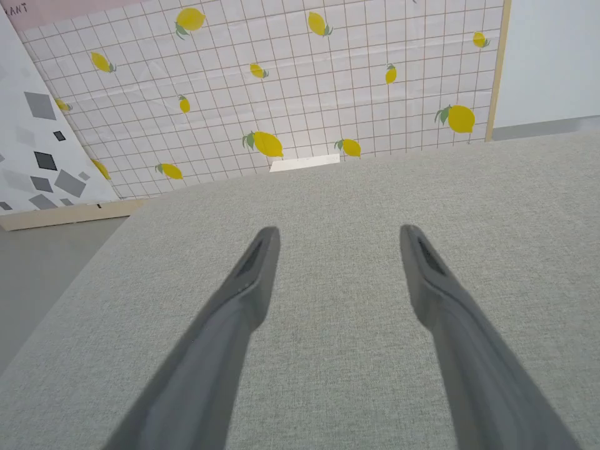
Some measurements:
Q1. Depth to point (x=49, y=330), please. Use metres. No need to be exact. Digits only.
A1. 0.31

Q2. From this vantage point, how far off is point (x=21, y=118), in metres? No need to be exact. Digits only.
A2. 0.96

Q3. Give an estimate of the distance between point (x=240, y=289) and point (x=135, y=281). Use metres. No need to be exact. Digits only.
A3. 0.29

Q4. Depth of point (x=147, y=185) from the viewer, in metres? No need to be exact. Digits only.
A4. 1.09

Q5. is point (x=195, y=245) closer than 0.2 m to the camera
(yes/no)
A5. no

